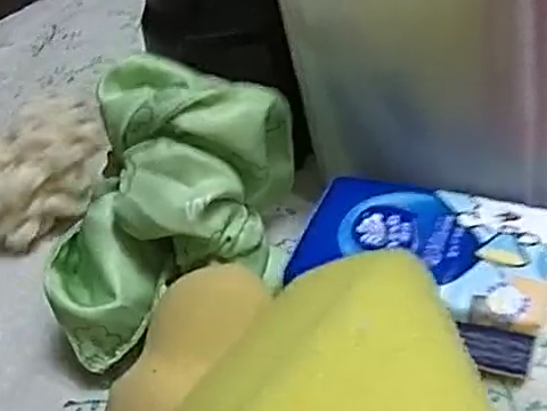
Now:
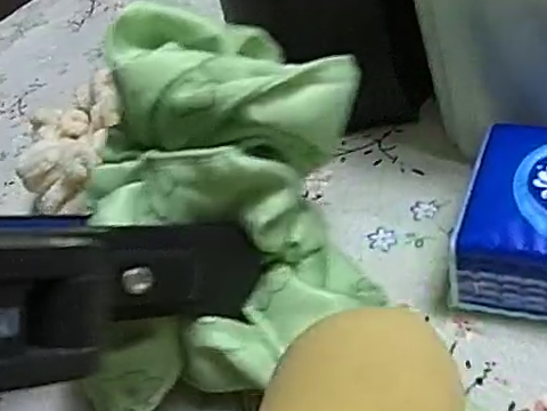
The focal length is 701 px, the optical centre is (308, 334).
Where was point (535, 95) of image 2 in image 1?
[385, 153]
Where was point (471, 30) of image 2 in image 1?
[334, 94]
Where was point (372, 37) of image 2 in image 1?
hidden
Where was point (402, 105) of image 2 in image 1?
hidden
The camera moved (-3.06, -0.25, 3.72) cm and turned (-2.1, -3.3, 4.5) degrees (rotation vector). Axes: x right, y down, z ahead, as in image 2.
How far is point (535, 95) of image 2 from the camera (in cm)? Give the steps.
In image 1: (385, 153)
Lens distortion: too large to triangulate
Estimated depth ≈ 18.1 cm
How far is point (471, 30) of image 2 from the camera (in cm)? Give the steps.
In image 1: (334, 94)
Lens distortion: too large to triangulate
Estimated depth ≈ 17.7 cm
